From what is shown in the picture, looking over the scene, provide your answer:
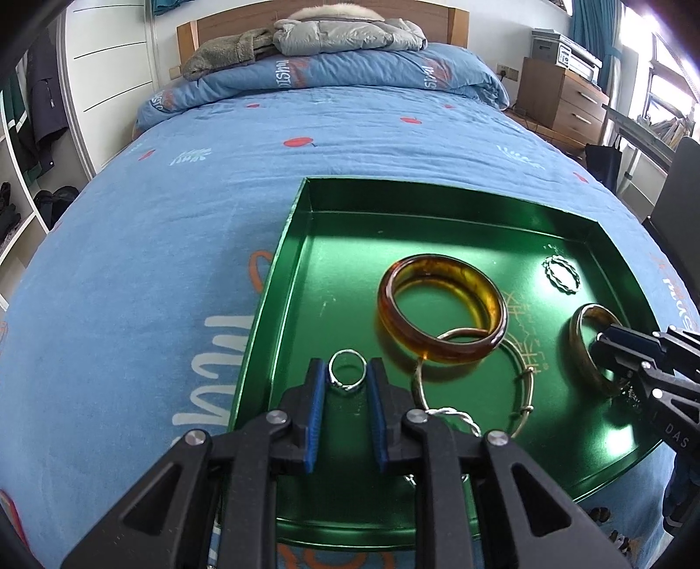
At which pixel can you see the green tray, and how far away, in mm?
(280,280), 141 mm

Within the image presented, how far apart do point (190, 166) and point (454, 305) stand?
14.90 inches

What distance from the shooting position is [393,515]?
8.5 cm

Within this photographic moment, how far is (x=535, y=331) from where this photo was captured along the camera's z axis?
142 mm

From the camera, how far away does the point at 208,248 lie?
19.0 cm

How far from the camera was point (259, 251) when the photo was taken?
0.186 metres

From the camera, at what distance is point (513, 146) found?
402 mm

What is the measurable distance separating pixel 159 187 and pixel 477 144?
0.498m

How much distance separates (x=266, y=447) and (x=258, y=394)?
4.3 centimetres

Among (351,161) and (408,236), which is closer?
(408,236)

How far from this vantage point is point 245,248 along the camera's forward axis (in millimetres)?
188

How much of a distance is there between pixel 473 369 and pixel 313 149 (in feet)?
1.033

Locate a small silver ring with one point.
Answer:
(347, 375)

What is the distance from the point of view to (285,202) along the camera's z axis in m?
0.226

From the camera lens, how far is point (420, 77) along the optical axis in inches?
28.74

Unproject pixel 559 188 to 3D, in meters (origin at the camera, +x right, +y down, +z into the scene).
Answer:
(0.334, -0.168, 0.299)

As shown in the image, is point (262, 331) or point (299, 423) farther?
point (262, 331)

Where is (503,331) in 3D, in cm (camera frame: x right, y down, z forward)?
(8.2, 1.9, 12.3)

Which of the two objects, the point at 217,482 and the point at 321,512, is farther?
the point at 321,512
